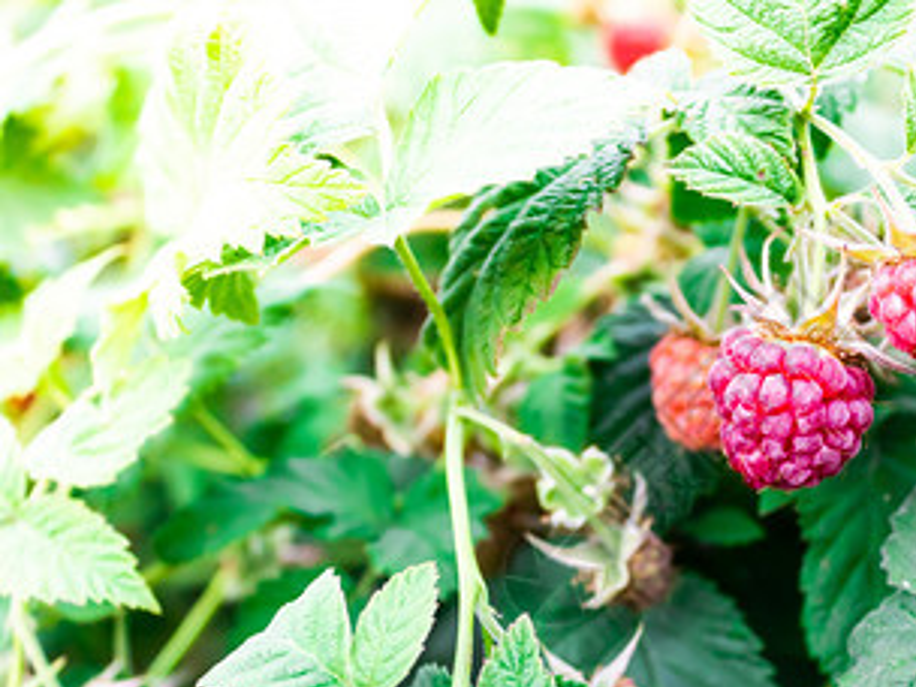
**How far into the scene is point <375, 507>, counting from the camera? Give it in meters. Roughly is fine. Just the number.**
0.27

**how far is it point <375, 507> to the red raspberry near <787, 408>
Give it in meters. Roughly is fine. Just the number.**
0.09

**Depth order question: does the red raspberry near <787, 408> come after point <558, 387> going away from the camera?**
No

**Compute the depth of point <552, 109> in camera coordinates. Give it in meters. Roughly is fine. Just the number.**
0.21

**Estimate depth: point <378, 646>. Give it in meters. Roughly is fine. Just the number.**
0.20

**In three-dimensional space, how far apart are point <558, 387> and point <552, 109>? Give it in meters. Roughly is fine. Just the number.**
0.06

